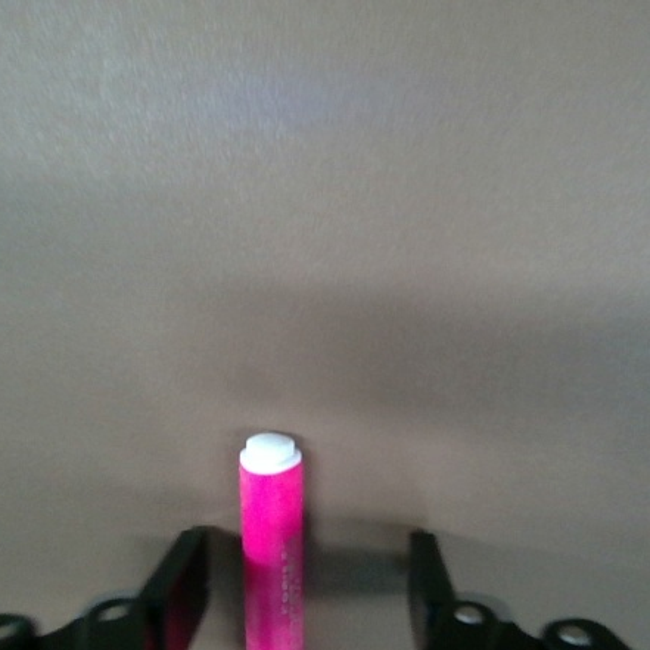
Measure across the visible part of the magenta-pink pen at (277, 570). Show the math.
Physical size ≈ 1.6 cm
Edges: (243, 570), (304, 570)
Apparent size = 304 - 243 = 61 px
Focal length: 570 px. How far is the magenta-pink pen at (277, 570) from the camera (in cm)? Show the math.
Distance from the camera = focal length * physical size / apparent size = 570 * 1.6 / 61 = 15.0 cm
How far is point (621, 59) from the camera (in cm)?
12.7
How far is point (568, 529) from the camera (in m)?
0.15
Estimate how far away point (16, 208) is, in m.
0.14
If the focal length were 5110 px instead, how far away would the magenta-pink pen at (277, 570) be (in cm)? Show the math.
Distance from the camera = focal length * physical size / apparent size = 5110 * 1.6 / 61 = 134.0 cm
